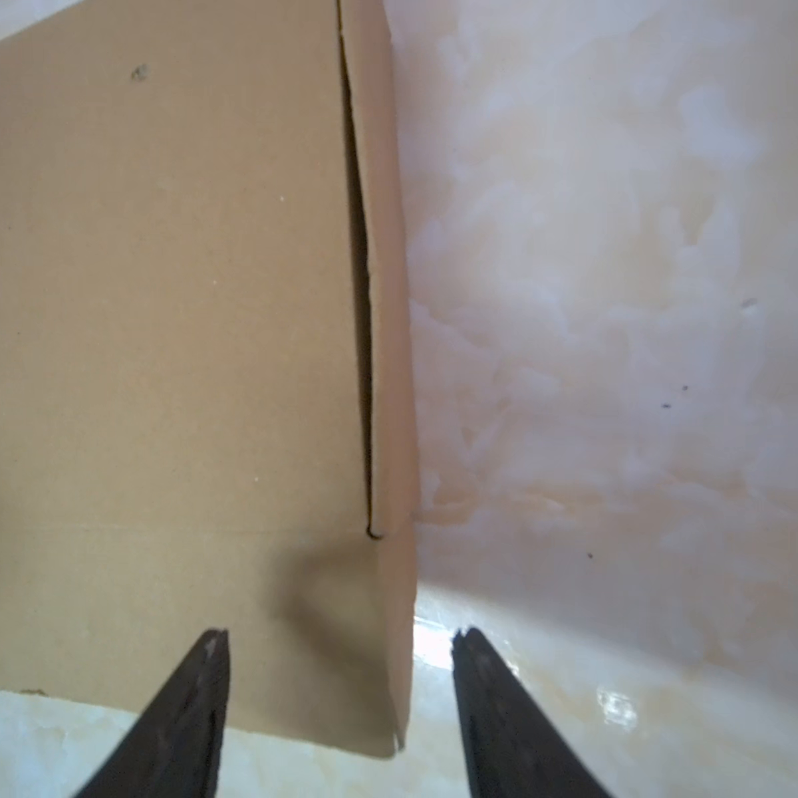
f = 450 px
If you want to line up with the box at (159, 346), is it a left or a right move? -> Relative to my fingers, the box at (159, 346) is on my left.
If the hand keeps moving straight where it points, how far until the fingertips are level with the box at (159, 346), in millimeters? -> Projected onto the approach axis, the distance from the fingertips to the box at (159, 346) comes to 56 millimeters.
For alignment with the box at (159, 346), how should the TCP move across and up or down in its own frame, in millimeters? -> The in-plane displacement from the gripper axis to the box at (159, 346) amounts to 48 millimeters left and 44 millimeters up.
